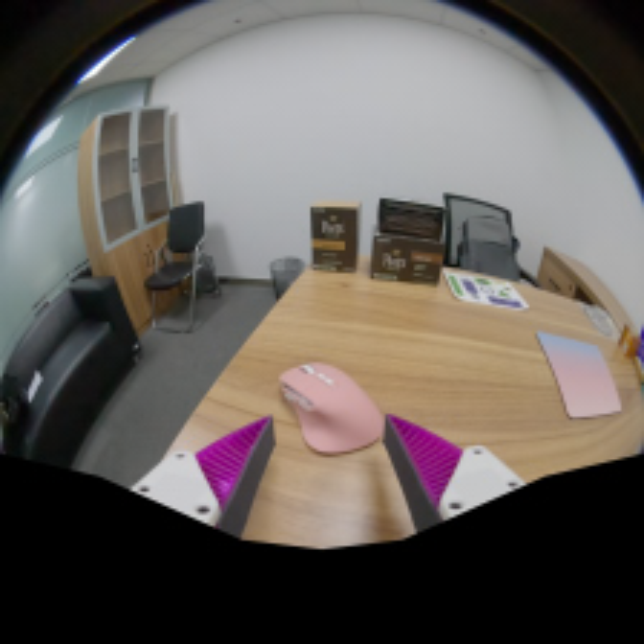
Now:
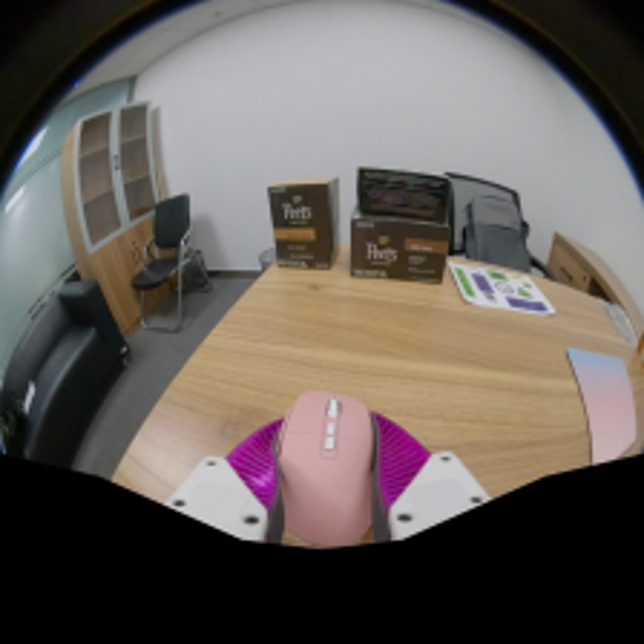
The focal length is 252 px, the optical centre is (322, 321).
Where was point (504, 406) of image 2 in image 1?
[483, 361]
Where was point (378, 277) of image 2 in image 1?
[391, 279]
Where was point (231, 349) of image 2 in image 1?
[289, 323]
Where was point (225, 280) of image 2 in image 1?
[235, 286]
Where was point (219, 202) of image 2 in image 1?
[233, 212]
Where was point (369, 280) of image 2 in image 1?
[384, 281]
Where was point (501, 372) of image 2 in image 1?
[481, 342]
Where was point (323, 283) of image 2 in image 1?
[350, 282]
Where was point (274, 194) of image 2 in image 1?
[316, 213]
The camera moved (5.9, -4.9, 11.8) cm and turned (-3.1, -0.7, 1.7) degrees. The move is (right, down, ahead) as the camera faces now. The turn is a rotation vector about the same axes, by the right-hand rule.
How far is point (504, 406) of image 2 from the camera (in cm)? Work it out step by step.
Match in image 1: (483, 361)
Lens distortion: too large to triangulate
Estimated depth ≈ 18.7 cm
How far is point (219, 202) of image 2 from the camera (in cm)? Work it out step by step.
Match in image 1: (233, 212)
Lens distortion: too large to triangulate
Estimated depth ≈ 166.6 cm
